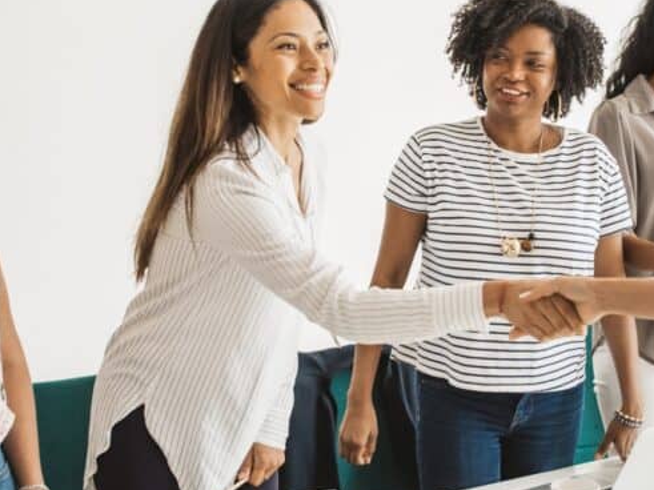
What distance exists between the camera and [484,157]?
7.76 ft

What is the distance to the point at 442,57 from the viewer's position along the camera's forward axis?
13.4ft

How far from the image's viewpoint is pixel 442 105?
13.5 ft

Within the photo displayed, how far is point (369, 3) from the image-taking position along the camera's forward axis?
3889 millimetres

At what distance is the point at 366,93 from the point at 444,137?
1.55m

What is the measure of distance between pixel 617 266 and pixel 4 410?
1.28 meters

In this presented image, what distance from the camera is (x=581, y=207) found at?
2.34m

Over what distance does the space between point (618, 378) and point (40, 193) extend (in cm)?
171

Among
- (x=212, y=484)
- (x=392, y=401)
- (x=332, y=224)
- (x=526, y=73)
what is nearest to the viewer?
(x=212, y=484)

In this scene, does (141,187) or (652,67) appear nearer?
(652,67)

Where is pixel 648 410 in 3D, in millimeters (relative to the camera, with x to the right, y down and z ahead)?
(738, 382, 2553)

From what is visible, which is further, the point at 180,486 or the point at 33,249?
the point at 33,249

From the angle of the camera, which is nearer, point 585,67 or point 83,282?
point 585,67

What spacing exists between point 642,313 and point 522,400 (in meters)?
0.44

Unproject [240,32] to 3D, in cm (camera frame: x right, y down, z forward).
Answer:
(-15, -36, 197)

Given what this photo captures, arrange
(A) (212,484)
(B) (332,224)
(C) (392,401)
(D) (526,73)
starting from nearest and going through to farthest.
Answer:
(A) (212,484), (D) (526,73), (C) (392,401), (B) (332,224)

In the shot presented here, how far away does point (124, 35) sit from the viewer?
3393 mm

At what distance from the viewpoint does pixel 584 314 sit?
202 centimetres

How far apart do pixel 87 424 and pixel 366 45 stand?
167 cm

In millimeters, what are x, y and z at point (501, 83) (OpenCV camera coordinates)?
(371, -345, 2396)

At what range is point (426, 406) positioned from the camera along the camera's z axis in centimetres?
234

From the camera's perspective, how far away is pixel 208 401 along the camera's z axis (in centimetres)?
184

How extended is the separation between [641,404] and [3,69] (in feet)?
6.27
